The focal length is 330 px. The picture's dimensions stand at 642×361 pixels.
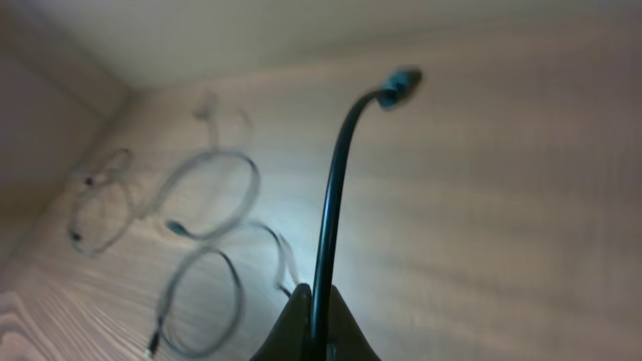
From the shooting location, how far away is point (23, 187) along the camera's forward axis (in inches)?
29.48

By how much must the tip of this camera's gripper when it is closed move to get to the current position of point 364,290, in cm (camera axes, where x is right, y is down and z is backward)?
(4.8, 7.8, -23.8)

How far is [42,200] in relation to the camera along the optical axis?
0.781 meters

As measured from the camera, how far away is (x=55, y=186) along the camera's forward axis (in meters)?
0.800

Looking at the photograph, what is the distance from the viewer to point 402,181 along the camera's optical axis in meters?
0.382

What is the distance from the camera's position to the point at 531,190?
1.026 feet

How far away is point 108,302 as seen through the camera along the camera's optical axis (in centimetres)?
49.6

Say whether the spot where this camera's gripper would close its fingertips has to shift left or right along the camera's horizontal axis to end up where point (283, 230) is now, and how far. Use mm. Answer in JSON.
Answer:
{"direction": "left", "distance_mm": 44}

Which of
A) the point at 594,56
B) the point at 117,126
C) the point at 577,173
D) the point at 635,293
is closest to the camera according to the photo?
the point at 635,293

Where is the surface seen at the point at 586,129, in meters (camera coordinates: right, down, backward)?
(0.266, -0.050, -0.319)

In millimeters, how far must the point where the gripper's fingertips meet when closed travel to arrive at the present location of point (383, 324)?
244

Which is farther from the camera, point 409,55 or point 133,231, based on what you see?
point 133,231

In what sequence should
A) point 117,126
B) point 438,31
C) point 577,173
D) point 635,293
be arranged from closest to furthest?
point 635,293
point 577,173
point 438,31
point 117,126

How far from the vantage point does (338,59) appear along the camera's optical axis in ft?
1.859

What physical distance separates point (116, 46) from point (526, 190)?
0.895 metres

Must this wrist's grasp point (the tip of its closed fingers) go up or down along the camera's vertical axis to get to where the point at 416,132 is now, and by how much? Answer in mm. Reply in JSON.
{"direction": "up", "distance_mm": 94}

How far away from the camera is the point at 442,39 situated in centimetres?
47.6

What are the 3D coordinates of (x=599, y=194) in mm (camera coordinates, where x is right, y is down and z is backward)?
(249, 12, -285)

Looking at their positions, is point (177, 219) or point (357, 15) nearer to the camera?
point (357, 15)

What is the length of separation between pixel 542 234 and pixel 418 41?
0.336 metres

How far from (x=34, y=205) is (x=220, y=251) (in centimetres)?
62.9

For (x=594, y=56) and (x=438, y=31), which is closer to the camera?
(x=594, y=56)

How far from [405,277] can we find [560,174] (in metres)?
0.177

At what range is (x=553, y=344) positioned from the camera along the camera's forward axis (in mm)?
246

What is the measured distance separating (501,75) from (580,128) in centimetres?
11.5

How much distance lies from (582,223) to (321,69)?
17.11 inches

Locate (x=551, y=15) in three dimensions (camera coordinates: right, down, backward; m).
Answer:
(0.290, -0.204, -0.400)
